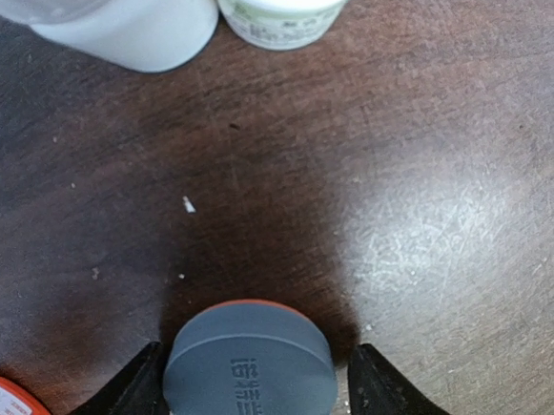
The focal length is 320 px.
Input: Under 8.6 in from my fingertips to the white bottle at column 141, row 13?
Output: yes
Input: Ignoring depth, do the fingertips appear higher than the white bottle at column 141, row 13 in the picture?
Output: no
